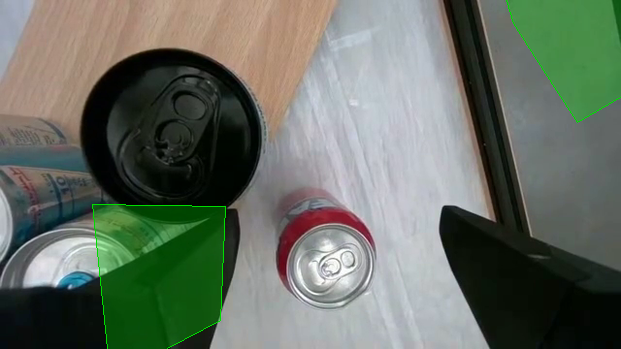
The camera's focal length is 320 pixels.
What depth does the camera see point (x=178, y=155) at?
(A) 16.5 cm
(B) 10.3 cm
(B) 10.3 cm
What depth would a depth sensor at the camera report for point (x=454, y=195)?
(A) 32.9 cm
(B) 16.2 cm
(A) 32.9 cm
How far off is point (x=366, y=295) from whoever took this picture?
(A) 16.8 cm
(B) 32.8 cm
(B) 32.8 cm
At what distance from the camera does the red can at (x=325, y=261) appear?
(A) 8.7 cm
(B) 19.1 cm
(B) 19.1 cm
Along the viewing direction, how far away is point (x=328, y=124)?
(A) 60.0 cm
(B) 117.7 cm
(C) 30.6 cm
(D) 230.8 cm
(C) 30.6 cm
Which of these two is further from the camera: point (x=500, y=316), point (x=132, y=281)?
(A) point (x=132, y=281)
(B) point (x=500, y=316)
(B) point (x=500, y=316)
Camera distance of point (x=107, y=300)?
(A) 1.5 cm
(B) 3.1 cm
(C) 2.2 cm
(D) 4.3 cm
(D) 4.3 cm
